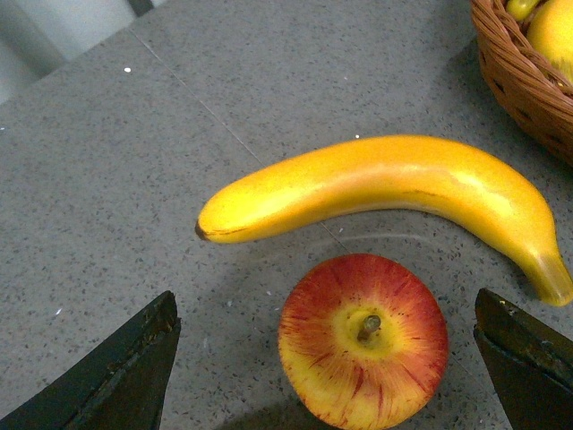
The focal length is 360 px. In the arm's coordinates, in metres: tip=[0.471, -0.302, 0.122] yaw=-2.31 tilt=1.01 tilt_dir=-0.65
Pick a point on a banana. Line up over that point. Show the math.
Banana: at (446, 178)
Going straight down, the gripper lands at: (322, 323)
Gap right in the image ≈ 0.064 m
Gap up in the image ≈ 0.075 m
Image right, in the arm's axes = (cos(yaw), sin(yaw)) = (cos(-2.31), sin(-2.31)) = (-0.674, -0.739)
Image up, in the arm's axes = (-sin(yaw), cos(yaw)) = (0.739, -0.674)
Move = gap right × image right + gap up × image up = 0.064 × (-0.674, -0.739) + 0.075 × (0.739, -0.674) = (0.012, -0.098) m
New position = tip + move = (0.471, -0.302) + (0.012, -0.098) = (0.483, -0.400) m
Distance to move = √(0.012² + (-0.098)²) = 0.099 m
Lined up already (within 0.02 m)? 0.099 ≥ 0.02, so no
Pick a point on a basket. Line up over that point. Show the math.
Basket: at (530, 89)
Going straight down, the gripper lands at: (322, 323)
Gap right in the image ≈ 0.101 m
Gap up in the image ≈ 0.104 m
Image right, in the arm's axes = (cos(yaw), sin(yaw)) = (cos(-2.31), sin(-2.31)) = (-0.674, -0.739)
Image up, in the arm's axes = (-sin(yaw), cos(yaw)) = (0.739, -0.674)
Move = gap right × image right + gap up × image up = 0.101 × (-0.674, -0.739) + 0.104 × (0.739, -0.674) = (0.009, -0.145) m
New position = tip + move = (0.471, -0.302) + (0.009, -0.145) = (0.480, -0.447) m
Distance to move = √(0.009² + (-0.145)²) = 0.145 m
Lined up already (within 0.02 m)? 0.145 ≥ 0.02, so no
